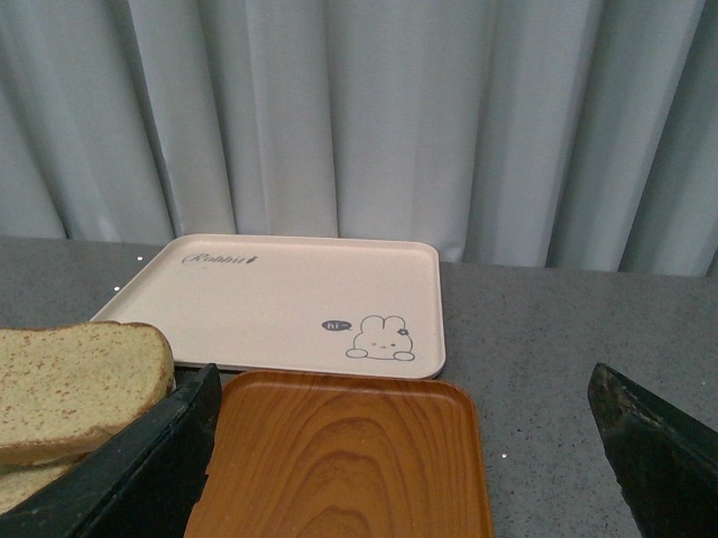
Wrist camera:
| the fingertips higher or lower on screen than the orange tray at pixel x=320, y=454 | Higher |
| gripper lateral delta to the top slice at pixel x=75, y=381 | Left 8.6 inches |
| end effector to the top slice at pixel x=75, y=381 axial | 6.5 inches |
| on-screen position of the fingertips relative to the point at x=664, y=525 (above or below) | Above |
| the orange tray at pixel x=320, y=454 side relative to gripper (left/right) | Left |
